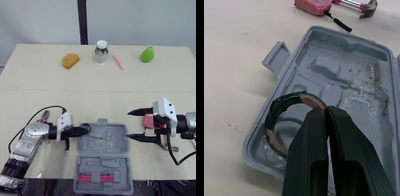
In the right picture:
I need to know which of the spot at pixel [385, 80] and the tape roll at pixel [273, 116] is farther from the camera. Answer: The spot at pixel [385, 80]
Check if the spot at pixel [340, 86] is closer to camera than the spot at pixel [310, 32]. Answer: Yes
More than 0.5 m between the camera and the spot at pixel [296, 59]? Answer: No
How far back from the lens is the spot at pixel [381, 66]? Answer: 0.198 m
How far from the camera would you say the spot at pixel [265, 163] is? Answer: 0.127 m
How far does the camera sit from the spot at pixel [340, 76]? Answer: 0.190 m
